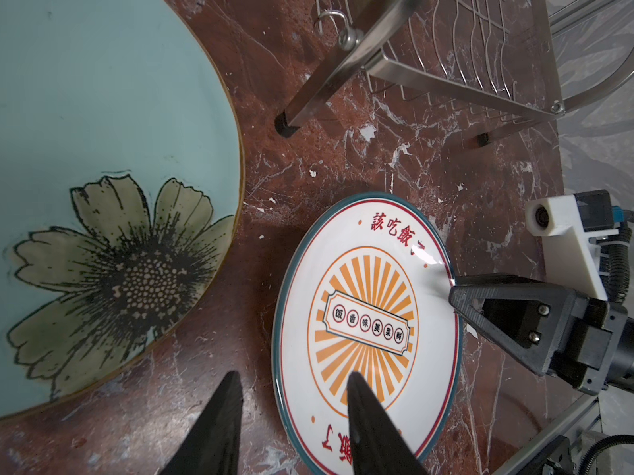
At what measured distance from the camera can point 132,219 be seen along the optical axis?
128 millimetres

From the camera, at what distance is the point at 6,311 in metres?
0.099

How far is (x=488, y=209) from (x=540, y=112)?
13.4cm

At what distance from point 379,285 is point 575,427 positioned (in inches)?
20.45

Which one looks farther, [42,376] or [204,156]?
[204,156]

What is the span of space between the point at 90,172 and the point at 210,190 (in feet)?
0.180

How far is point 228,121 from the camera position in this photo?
0.146 metres

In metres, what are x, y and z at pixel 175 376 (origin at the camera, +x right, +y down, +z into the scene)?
(-0.078, 0.071, 0.141)

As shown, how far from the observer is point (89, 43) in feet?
0.399

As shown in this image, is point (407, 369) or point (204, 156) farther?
point (407, 369)

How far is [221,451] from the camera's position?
7.0 cm

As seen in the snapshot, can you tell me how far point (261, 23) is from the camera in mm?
193

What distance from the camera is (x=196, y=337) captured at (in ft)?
0.487

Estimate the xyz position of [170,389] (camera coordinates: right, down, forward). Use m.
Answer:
(-0.079, 0.077, 0.139)

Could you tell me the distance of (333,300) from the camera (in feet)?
0.663

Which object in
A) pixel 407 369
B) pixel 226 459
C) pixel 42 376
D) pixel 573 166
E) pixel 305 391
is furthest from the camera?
pixel 573 166

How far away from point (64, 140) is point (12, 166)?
0.021m
